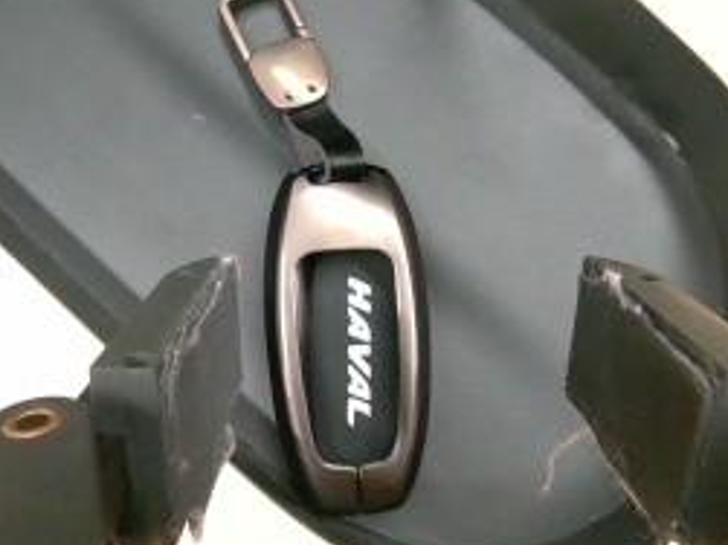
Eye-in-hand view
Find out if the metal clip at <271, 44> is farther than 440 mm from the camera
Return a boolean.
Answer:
False
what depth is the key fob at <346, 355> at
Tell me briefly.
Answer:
The depth of the key fob at <346, 355> is 158 mm.
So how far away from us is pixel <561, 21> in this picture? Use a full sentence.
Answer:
Relative to the camera, pixel <561, 21> sits at a depth of 192 mm.
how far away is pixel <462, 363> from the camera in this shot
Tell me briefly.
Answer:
The camera sees pixel <462, 363> at a depth of 177 mm.
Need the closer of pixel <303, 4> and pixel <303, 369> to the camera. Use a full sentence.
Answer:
For pixel <303, 4> versus pixel <303, 369>, closer to the camera is pixel <303, 369>.
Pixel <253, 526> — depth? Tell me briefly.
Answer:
The camera's distance to pixel <253, 526> comes out to 166 mm.
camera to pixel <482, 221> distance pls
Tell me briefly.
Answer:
Pixel <482, 221> lies at roughly 184 mm from the camera.
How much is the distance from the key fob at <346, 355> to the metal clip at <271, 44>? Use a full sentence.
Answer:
The distance from the key fob at <346, 355> to the metal clip at <271, 44> is 93 mm.
